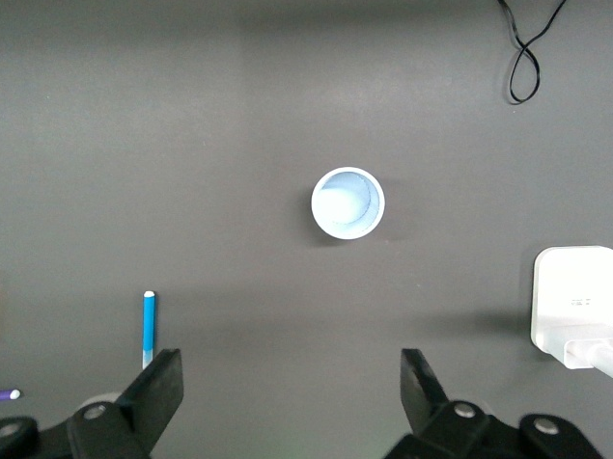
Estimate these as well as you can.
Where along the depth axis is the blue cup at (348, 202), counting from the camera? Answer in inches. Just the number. 21.8
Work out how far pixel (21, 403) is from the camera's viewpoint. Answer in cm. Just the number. 62.7
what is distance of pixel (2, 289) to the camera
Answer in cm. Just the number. 59.7
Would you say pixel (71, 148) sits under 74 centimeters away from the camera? Yep
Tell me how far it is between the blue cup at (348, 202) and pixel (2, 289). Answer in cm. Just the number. 56.9
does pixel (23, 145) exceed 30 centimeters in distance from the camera Yep
